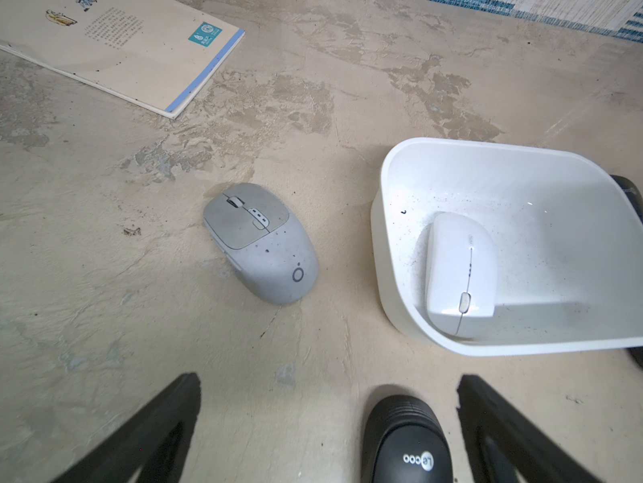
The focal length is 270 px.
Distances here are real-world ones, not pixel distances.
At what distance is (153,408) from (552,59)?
2.121 feet

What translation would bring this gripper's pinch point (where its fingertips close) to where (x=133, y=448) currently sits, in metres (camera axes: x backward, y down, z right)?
(0.029, -0.002, -0.049)

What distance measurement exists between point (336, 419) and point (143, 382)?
0.135m

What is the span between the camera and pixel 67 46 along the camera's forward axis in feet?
0.906

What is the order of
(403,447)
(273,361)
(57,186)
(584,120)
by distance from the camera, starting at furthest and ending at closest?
1. (584,120)
2. (57,186)
3. (273,361)
4. (403,447)

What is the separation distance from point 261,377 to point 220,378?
0.029 meters

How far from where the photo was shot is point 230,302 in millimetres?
218

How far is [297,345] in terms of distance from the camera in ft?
0.701

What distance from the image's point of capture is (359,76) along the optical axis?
1.110 feet

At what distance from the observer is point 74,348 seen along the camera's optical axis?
192 millimetres

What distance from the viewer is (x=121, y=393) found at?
187 mm

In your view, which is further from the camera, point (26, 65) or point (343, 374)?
point (26, 65)

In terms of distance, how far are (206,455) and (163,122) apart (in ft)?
0.877

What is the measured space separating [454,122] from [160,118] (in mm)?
335

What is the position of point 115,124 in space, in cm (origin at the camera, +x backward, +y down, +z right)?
(-25.9, -10.3, -19.4)

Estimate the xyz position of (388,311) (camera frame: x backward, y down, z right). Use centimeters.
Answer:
(-21.3, 5.1, 5.3)

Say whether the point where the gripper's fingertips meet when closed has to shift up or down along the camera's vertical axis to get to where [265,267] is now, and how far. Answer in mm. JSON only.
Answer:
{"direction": "up", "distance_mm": 31}

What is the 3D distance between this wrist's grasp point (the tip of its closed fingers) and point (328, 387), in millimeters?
122

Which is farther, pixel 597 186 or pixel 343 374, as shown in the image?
pixel 597 186

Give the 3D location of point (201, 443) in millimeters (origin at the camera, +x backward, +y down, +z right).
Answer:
(-182, 123, -78)

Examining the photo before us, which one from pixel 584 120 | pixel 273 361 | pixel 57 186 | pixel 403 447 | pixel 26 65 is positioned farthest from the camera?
pixel 584 120

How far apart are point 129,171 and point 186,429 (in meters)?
0.231

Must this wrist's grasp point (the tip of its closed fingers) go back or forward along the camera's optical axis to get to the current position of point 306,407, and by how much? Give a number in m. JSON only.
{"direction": "forward", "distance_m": 0.103}

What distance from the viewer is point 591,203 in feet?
0.840

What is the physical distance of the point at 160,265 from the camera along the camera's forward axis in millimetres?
221

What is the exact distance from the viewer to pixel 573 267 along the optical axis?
10.81 inches

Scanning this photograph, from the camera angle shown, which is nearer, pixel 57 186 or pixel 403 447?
pixel 403 447
